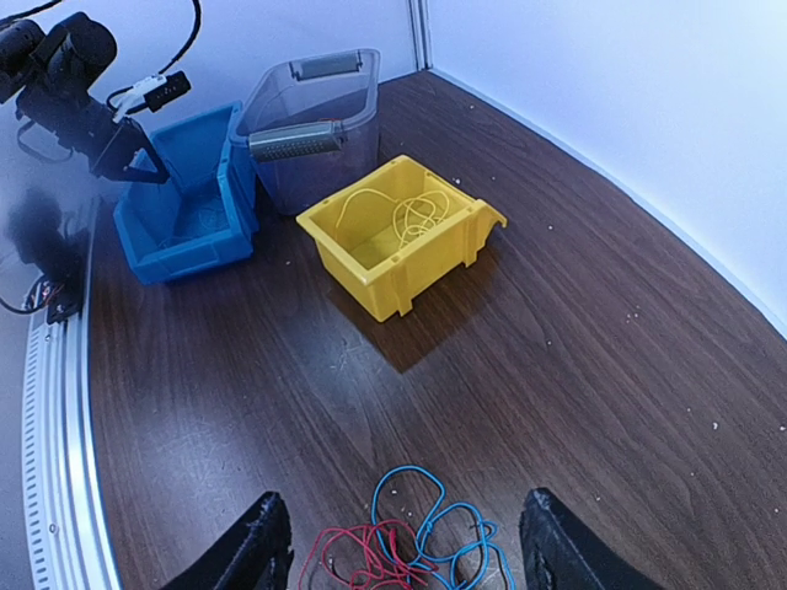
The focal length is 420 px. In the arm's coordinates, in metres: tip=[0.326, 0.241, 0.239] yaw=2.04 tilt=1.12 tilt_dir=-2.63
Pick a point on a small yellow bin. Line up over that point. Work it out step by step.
Small yellow bin: pixel (357, 226)
Going straight down, the gripper lands at: (434, 562)
Error right in the image: about -0.066 m
Error up in the image: about 0.324 m
Image right, in the arm's axes = (cos(yaw), sin(yaw)) = (cos(2.04), sin(2.04)) = (-0.452, 0.892)
Image up, in the arm's axes = (-sin(yaw), cos(yaw)) = (-0.892, -0.452)
Move = error right * image right + error up * image up = -0.066 * (-0.452, 0.892) + 0.324 * (-0.892, -0.452) = (-0.259, -0.205) m
Target = tip + move = (0.326, 0.241) + (-0.259, -0.205) = (0.067, 0.036) m
Distance to move = sqrt((-0.259)^2 + (-0.205)^2) = 0.330 m
Lined up to begin with (within 0.02 m)? 0.330 >= 0.02, so no
